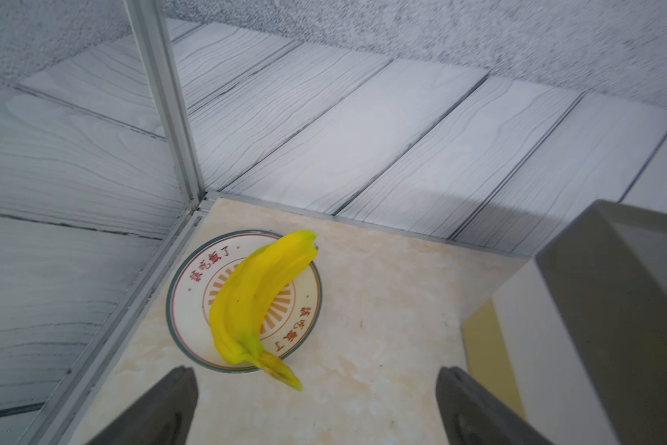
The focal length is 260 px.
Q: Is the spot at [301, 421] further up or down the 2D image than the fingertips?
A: Down.
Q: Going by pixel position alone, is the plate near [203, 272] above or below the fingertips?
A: Above.
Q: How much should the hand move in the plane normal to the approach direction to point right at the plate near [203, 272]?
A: 5.8 inches left, 5.1 inches down.
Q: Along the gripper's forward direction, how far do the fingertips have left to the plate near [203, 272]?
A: 9.2 inches.
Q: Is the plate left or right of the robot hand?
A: Left.
